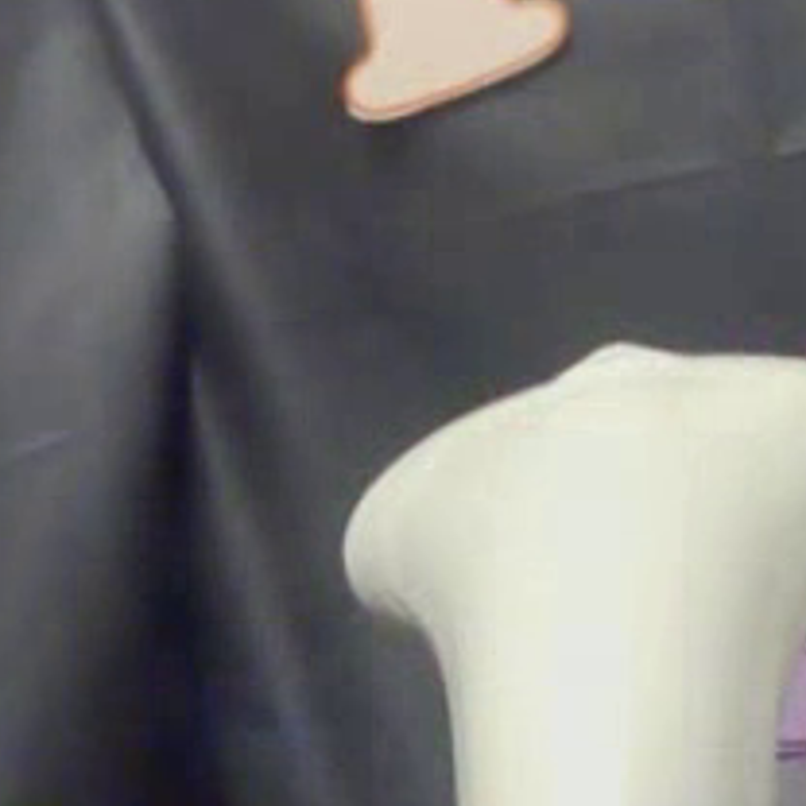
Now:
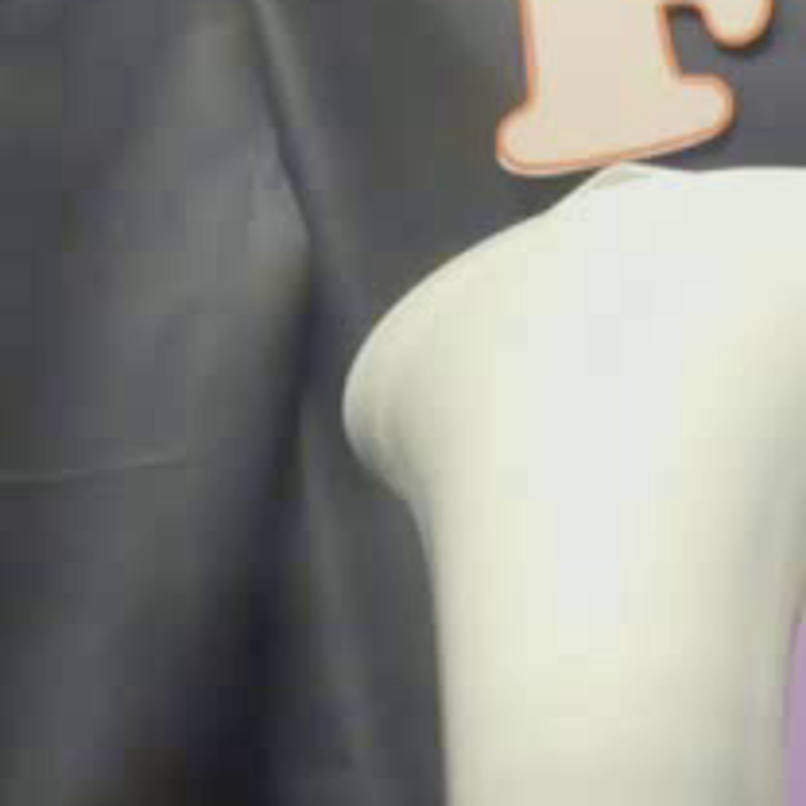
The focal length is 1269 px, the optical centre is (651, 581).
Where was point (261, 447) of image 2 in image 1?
[151, 415]
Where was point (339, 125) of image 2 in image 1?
[199, 109]
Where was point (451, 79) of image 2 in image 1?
[295, 44]
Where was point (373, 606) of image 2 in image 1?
[288, 559]
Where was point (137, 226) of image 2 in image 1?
[3, 226]
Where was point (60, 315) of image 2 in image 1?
out of view
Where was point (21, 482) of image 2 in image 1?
out of view
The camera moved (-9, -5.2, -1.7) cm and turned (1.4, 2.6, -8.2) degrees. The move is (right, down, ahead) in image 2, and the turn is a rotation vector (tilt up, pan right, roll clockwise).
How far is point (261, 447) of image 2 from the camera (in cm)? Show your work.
Match in image 1: (151, 415)
Lens distortion: too large to triangulate
Depth ≈ 76.5 cm
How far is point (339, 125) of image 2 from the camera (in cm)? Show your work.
Match in image 1: (199, 109)
Lens distortion: too large to triangulate
Depth ≈ 85.2 cm
